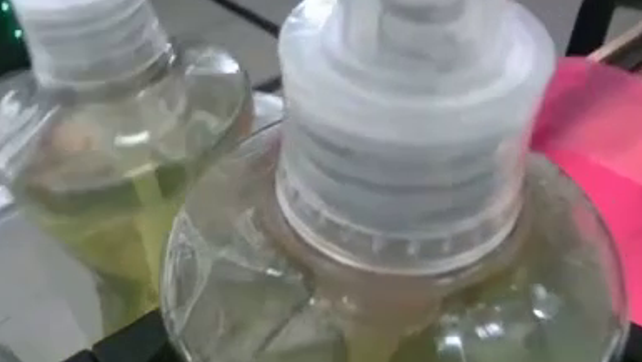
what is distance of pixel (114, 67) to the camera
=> 11.2 centimetres.
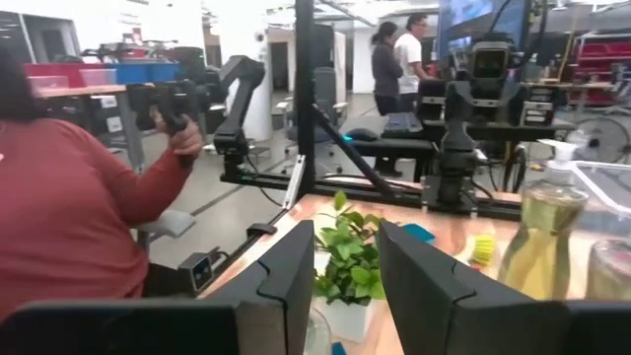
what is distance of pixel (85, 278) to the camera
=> 55.0 centimetres.
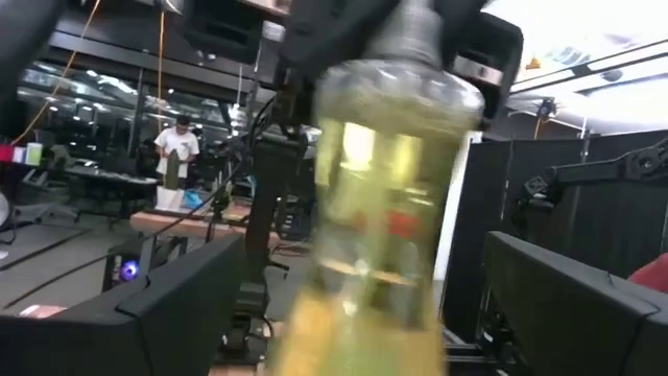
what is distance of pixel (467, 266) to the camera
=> 286.0 centimetres.
